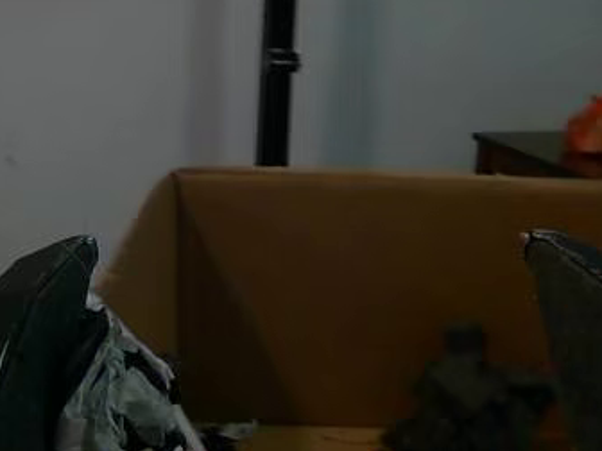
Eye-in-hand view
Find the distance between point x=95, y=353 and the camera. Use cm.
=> 9.7 centimetres
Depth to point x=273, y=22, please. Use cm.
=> 98.3 centimetres
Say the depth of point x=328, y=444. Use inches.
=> 17.1 inches
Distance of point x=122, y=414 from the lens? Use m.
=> 0.099 metres
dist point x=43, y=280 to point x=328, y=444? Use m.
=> 0.369 metres
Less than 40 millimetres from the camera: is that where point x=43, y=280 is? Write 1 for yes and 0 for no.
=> 0
